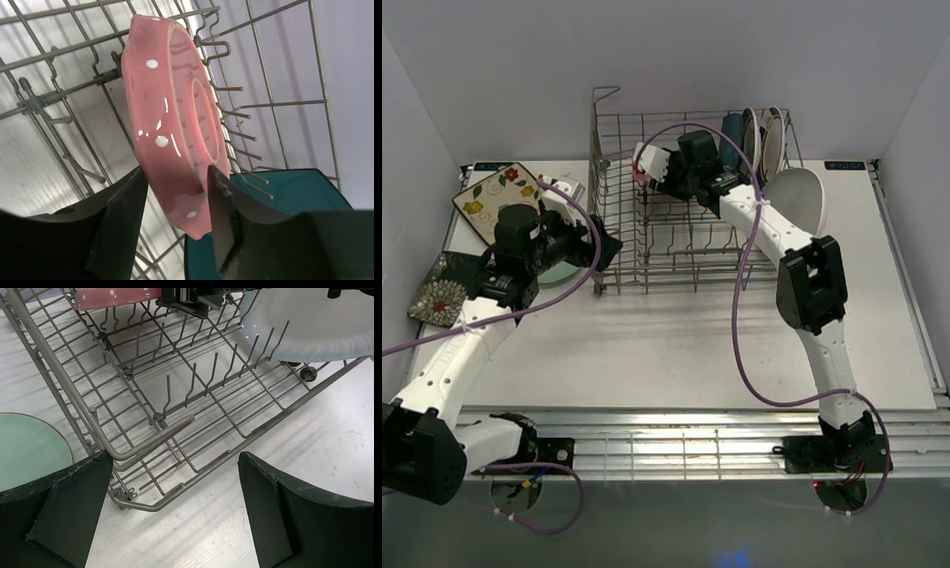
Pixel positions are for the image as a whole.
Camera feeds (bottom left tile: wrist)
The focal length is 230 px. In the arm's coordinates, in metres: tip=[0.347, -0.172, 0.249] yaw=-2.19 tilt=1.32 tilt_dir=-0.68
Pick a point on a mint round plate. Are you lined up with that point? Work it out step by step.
Mint round plate: at (26, 454)
Spot straight below the gripper: (147, 501)
Gap right in the picture ≈ -0.188 m
Gap up in the picture ≈ 0.062 m
Picture right, in the arm's axes = (cos(yaw), sin(yaw)) = (cos(-2.19), sin(-2.19)) = (-0.580, -0.814)
Picture up, in the arm's axes = (-sin(yaw), cos(yaw)) = (0.814, -0.580)
Move = gap right × picture right + gap up × picture up = -0.188 × (-0.580, -0.814) + 0.062 × (0.814, -0.580) = (0.160, 0.117) m
New position = tip + move = (0.347, -0.172) + (0.160, 0.117) = (0.507, -0.055) m
Distance to move = √(0.160² + 0.117²) = 0.198 m
Lined up (within 0.02 m)? 0.198 ≥ 0.02, so no
